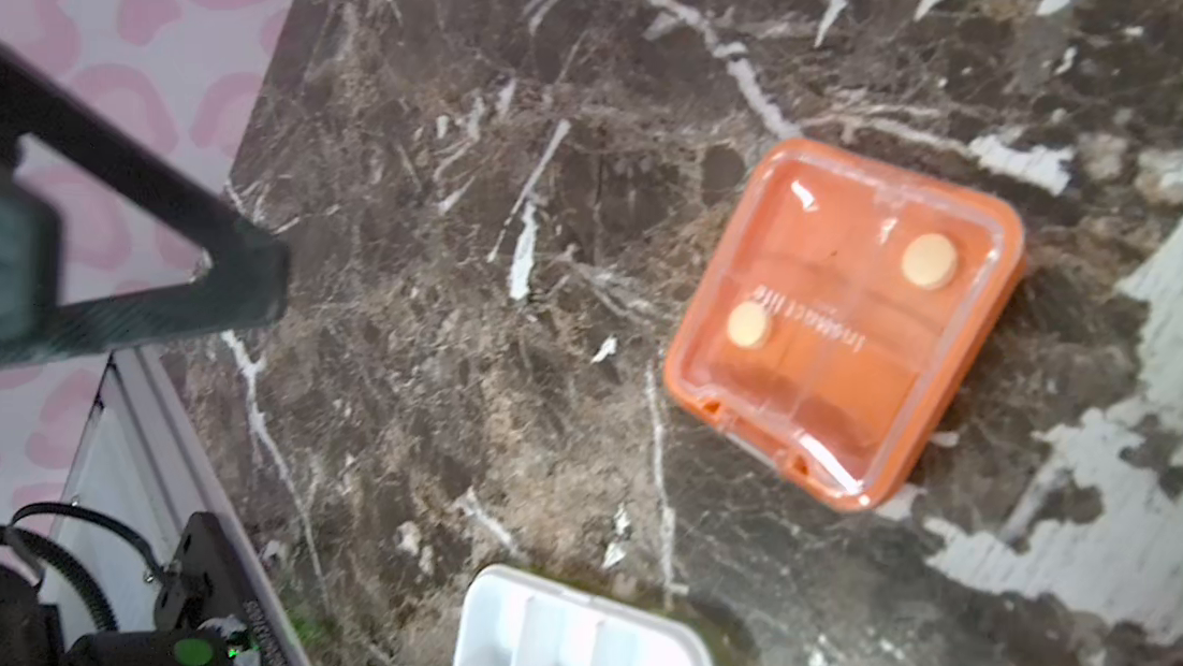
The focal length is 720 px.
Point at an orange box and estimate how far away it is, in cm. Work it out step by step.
Position in the image: (863, 273)
Opposite edges: (720, 243), (962, 379)
Apparent span = sqrt((962 - 720)^2 + (379 - 243)^2) = 278 px
Physical span: about 6.7 cm
Distance = focal length * physical span / apparent span = 720 * 6.7 / 278 = 17.4 cm
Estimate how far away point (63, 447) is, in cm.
53.6
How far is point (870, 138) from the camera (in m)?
0.187
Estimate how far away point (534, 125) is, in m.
0.269
